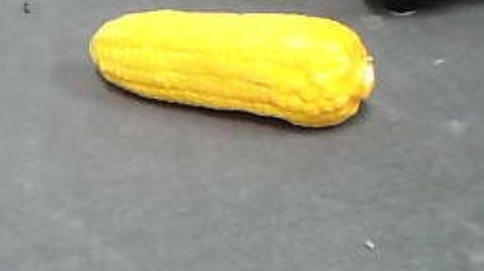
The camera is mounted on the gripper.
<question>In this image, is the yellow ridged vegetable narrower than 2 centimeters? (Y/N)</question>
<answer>N</answer>
